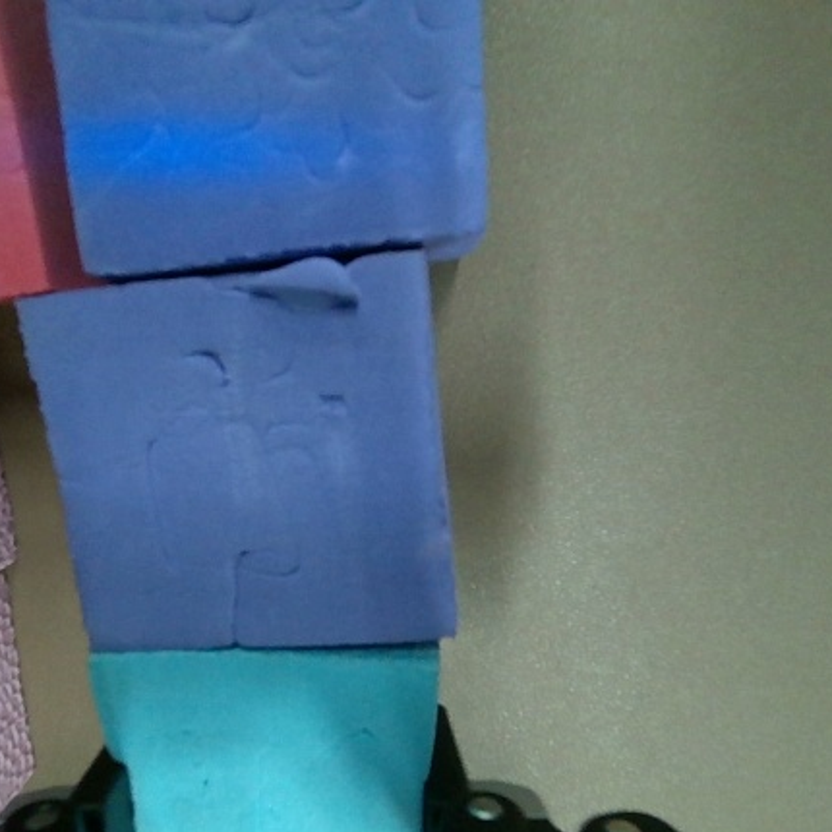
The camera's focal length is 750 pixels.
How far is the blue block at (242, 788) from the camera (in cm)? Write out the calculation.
Actual size ≈ 5.0 cm
Edge pixels: (131, 790), (422, 787)
Apparent size = √((422 − 131)² + (790 − 787)²) = 291 px
Distance from the camera = focal length × actual size / apparent size = 750 × 5.0 / 291 = 12.9 cm
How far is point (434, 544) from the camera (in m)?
0.113
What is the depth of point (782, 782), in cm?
18.3
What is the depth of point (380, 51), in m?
0.097
